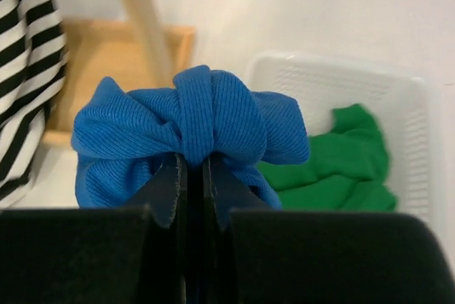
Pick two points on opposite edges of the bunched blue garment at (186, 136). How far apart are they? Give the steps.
True span ≈ 9.5 cm
Endpoints: (72, 136), (307, 137)
Span in the image = √((307 - 72)² + (137 - 136)²) = 235 px
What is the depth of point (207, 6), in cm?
66.5
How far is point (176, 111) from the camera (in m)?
0.126
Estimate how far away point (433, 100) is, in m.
0.445
